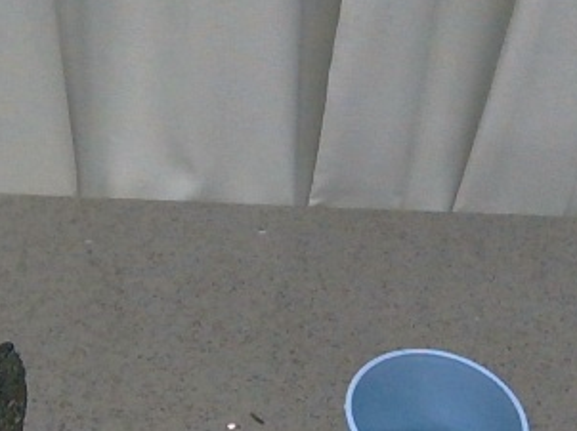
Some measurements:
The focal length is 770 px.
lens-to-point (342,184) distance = 65 centimetres
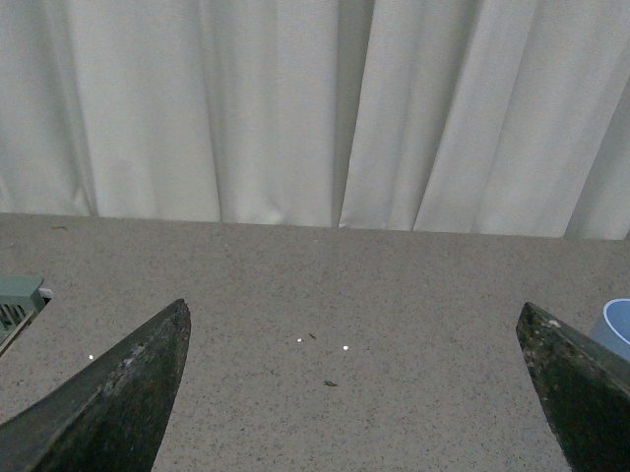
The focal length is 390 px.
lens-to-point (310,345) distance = 45 centimetres
